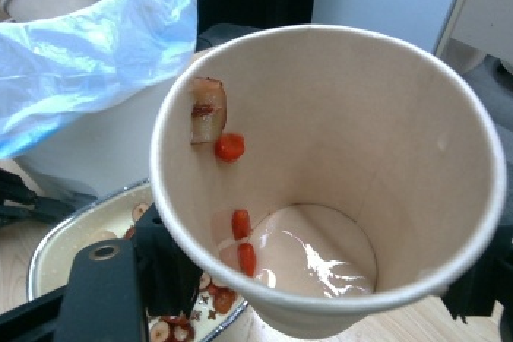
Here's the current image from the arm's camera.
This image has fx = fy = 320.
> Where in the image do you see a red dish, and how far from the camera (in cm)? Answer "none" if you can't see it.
none
> Find the paper cup. Give the pixel, then the depth in cm. Answer "none" if you can't see it.
(x=331, y=173), 15.4cm
